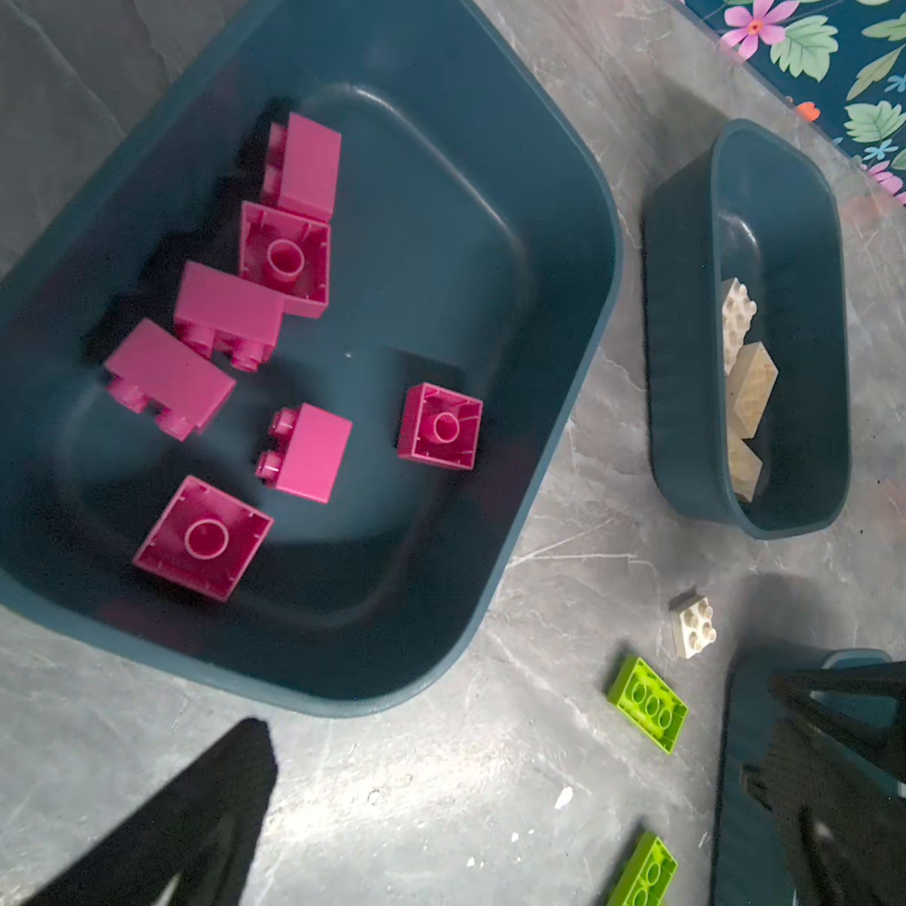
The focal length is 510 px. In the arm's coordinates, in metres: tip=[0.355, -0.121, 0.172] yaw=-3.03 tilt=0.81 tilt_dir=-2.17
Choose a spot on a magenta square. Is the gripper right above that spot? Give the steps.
Magenta square: at (209, 533)
Going straight down, the gripper lands at: (321, 622)
Error right in the picture: about -0.043 m
Error up in the picture: about 0.035 m
Picture right, in the arm's axes = (cos(yaw), sin(yaw)) = (cos(-3.03), sin(-3.03)) = (-0.994, -0.111)
Picture up, in the arm's axes = (-sin(yaw), cos(yaw)) = (0.111, -0.994)
Move = error right * picture right + error up * picture up = -0.043 * (-0.994, -0.111) + 0.035 * (0.111, -0.994) = (0.047, -0.030) m
Goal = tip + move = (0.355, -0.121) + (0.047, -0.030) = (0.402, -0.151) m
Length of the move = sqrt(0.047^2 + (-0.030)^2) = 0.056 m
Lined up (within 0.02 m)? 0.056 >= 0.02, so no
